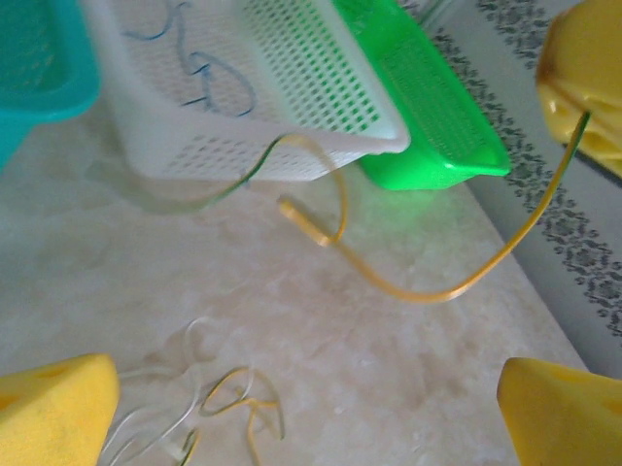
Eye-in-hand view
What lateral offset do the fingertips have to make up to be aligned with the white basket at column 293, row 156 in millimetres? left: 12
